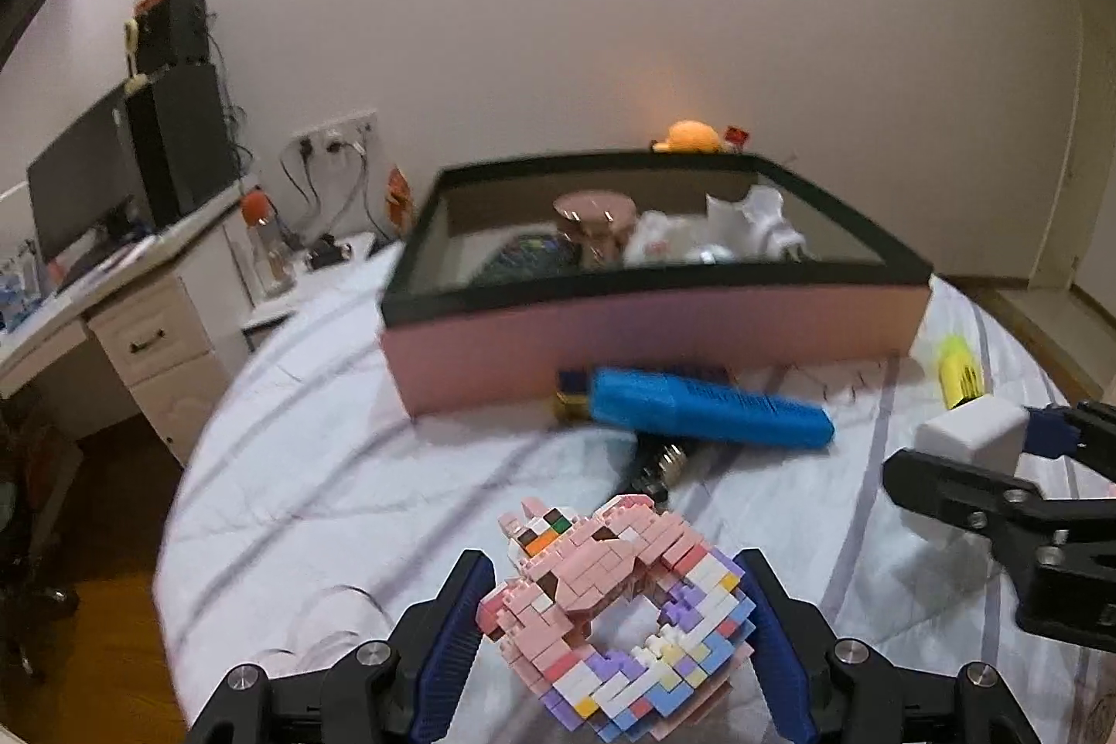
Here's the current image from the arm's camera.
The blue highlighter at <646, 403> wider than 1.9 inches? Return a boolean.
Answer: false
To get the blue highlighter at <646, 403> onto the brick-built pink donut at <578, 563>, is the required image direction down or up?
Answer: down
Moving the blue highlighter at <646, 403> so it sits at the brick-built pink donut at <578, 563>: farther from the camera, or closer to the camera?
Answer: closer
